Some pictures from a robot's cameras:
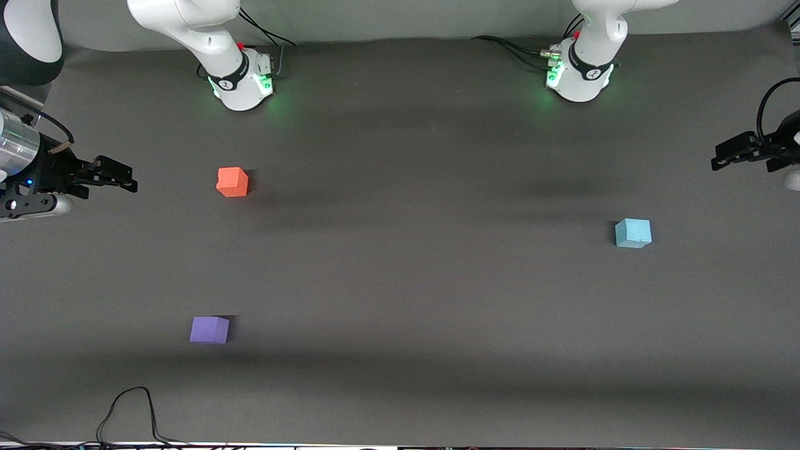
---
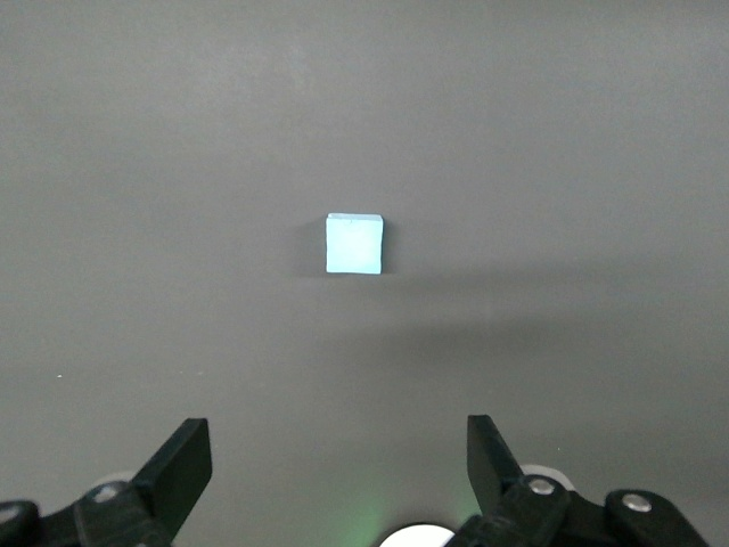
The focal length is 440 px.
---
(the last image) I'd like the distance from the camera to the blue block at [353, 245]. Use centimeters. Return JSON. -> {"estimate_cm": 48.5}
